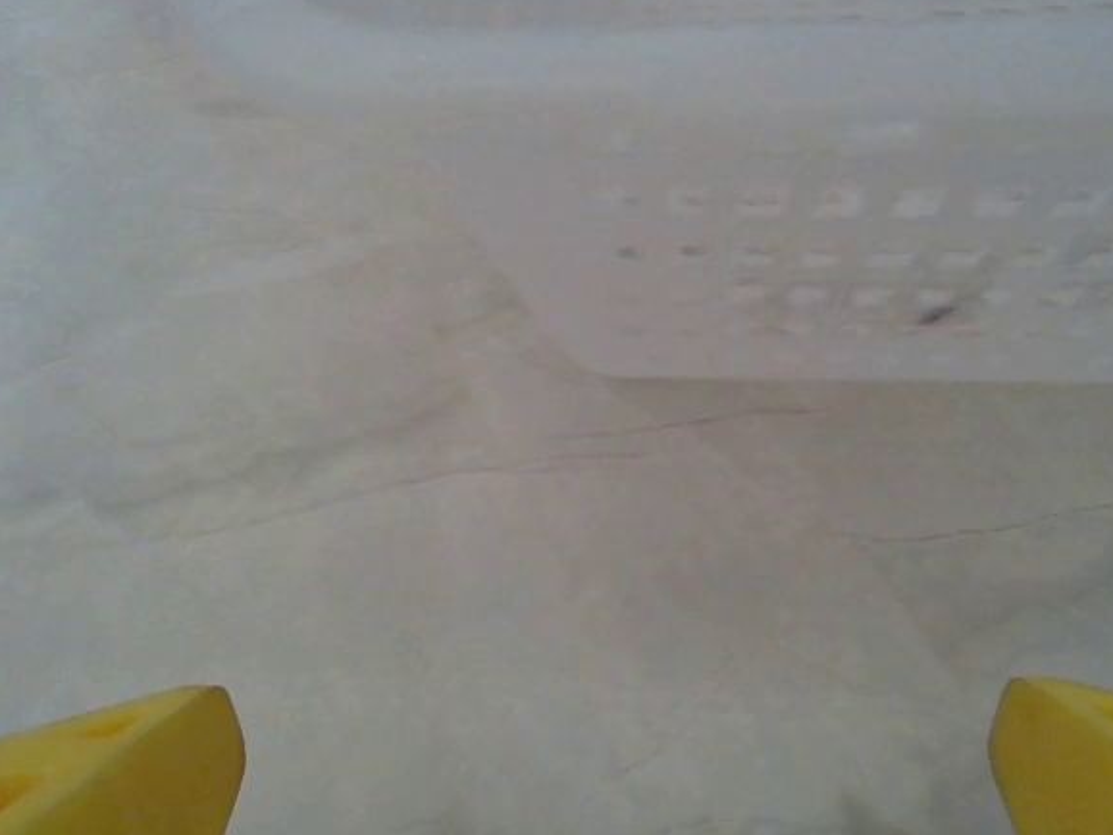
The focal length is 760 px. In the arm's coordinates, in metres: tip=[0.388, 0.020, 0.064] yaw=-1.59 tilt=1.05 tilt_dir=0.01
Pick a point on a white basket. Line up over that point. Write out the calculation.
White basket: pixel (728, 176)
Where the gripper would land: (629, 792)
Error right in the image ≈ 0.017 m
Error up in the image ≈ 0.053 m
Image right, in the arm's axes = (cos(yaw), sin(yaw)) = (cos(-1.59), sin(-1.59)) = (-0.019, -1.000)
Image up, in the arm's axes = (-sin(yaw), cos(yaw)) = (1.000, -0.019)
Move = error right × image right + error up × image up = 0.017 × (-0.019, -1.000) + 0.053 × (1.000, -0.019) = (0.053, -0.018) m
New position = tip + move = (0.388, 0.020) + (0.053, -0.018) = (0.441, 0.002) m
Distance to move = √(0.053² + (-0.018)²) = 0.056 m
Lined up before moving (within 0.02 m)? 0.056 ≥ 0.02, so no
